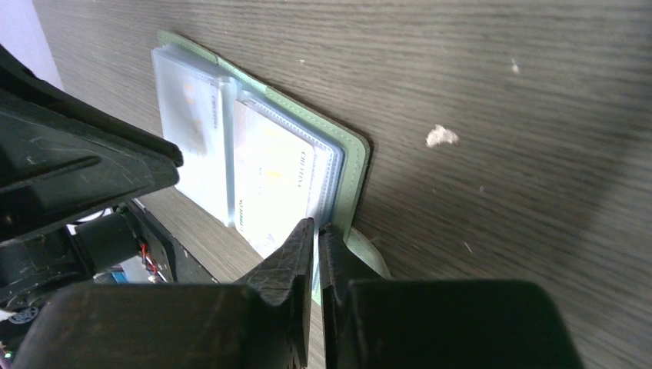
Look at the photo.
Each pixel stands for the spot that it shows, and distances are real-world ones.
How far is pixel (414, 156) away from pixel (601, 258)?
Close to 2.2 inches.
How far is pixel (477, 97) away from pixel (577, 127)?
Close to 1.0 inches.
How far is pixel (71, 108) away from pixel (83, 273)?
Close to 11.1 inches.
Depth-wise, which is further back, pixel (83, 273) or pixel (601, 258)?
The more distant is pixel (83, 273).
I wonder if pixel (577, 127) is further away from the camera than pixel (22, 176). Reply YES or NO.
NO
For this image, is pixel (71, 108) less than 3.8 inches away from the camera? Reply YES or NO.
NO
